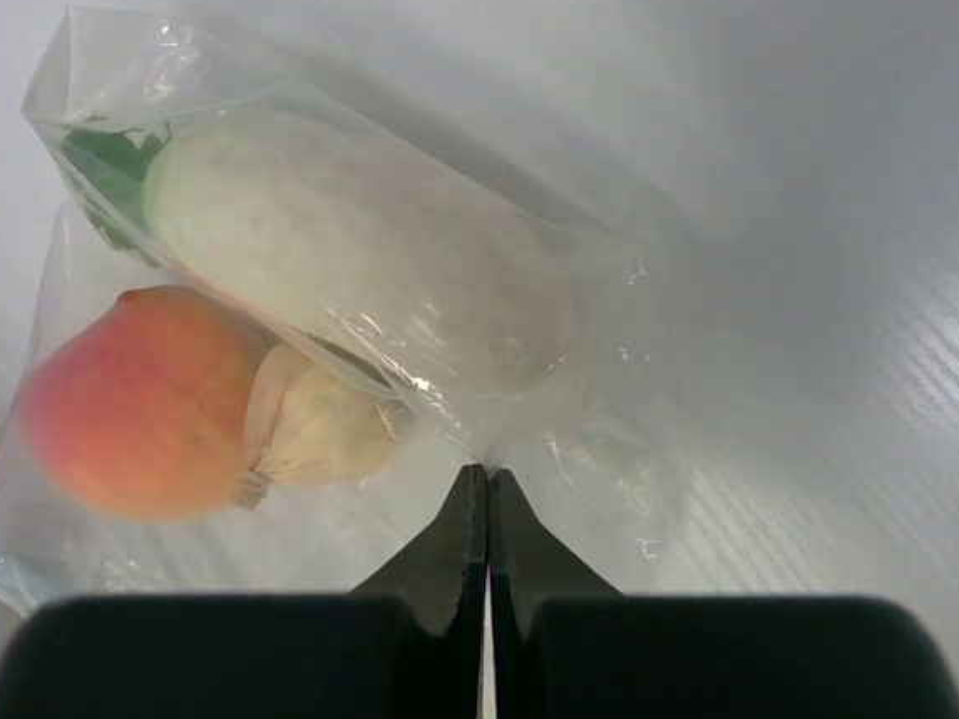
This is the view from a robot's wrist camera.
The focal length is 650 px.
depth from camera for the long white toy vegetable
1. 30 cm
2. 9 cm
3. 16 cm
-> 3.
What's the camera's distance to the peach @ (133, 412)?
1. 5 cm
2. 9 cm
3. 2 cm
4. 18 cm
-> 4.
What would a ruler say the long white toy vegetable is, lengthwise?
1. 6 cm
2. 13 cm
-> 2.
